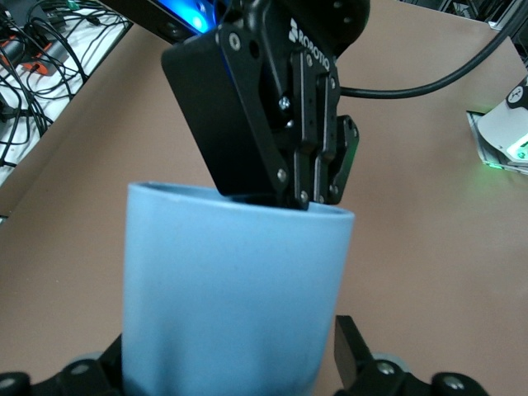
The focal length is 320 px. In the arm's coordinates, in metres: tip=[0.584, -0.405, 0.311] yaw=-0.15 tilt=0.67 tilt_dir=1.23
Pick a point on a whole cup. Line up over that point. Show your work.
Whole cup: pixel (232, 280)
Spot straight below the gripper: (246, 322)
Gap right in the image ≈ -0.010 m
Gap up in the image ≈ -0.005 m (measured in the arm's xy plane; from this camera angle, the point appears above the landing spot)
Image right, in the arm's axes = (cos(yaw), sin(yaw)) = (cos(-0.15), sin(-0.15)) = (0.989, -0.149)
Image up, in the arm's axes = (-sin(yaw), cos(yaw)) = (0.149, 0.989)
Move = gap right × image right + gap up × image up = -0.010 × (0.989, -0.149) + (-0.005) × (0.149, 0.989) = (-0.011, -0.003) m
Target = tip + move = (0.584, -0.405) + (-0.011, -0.003) = (0.573, -0.408) m
Distance to move = √((-0.011)² + (-0.003)²) = 0.011 m
Lined up before moving (within 0.02 m)? 0.011 < 0.02, so yes
